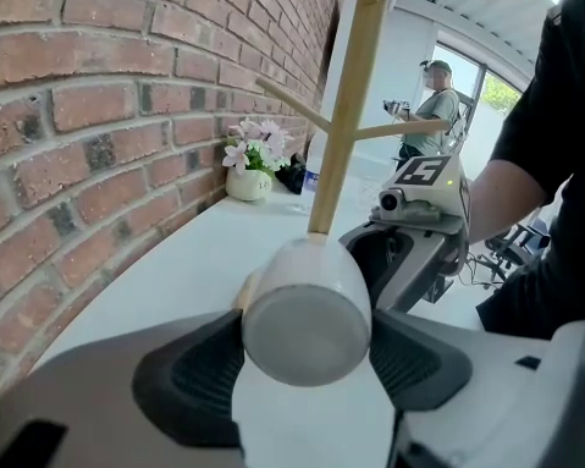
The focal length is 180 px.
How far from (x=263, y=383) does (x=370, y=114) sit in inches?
101.27

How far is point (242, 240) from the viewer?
33.9cm

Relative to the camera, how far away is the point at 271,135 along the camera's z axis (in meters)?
0.391

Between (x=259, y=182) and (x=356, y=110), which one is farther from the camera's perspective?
(x=259, y=182)

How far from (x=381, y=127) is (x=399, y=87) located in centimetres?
256.8

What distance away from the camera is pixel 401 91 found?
1.634m

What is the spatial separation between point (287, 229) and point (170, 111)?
0.998 feet

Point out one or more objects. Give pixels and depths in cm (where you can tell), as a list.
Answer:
- brick wall (77, 99)
- white cup (309, 326): 6.6 cm

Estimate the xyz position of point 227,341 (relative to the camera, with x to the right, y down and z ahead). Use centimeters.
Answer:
(-2.8, 4.6, 7.2)

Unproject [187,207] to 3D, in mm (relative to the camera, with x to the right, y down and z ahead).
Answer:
(-221, -54, 361)

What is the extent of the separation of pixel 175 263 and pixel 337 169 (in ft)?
0.904

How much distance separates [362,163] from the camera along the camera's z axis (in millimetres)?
1273

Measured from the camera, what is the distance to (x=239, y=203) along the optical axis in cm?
44.7

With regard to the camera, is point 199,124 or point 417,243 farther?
point 199,124

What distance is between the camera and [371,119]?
1.916m

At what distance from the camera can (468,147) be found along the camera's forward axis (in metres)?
2.001

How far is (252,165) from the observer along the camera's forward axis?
40.2cm
